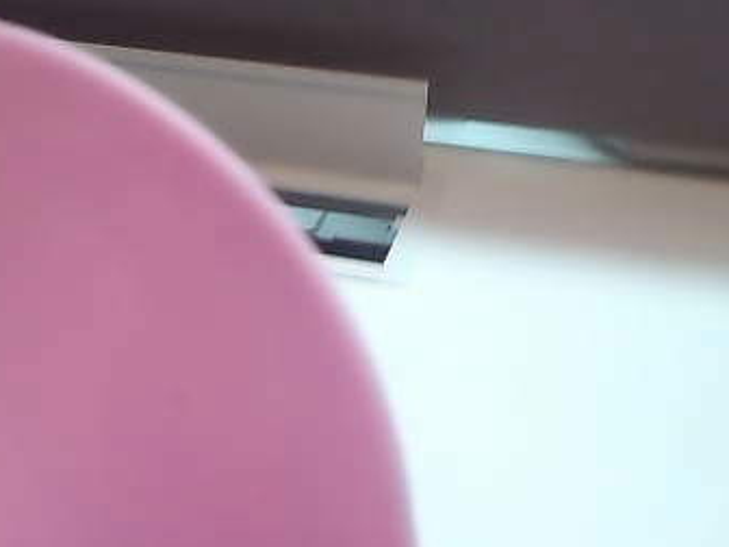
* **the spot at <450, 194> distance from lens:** 53.8 cm.
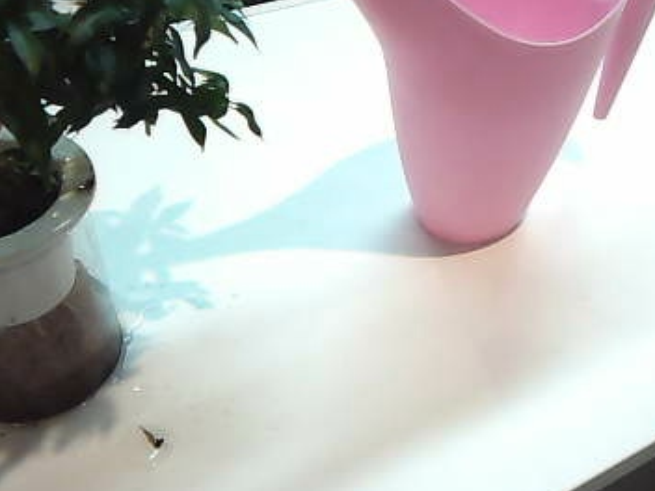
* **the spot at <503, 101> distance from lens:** 47.6 cm.
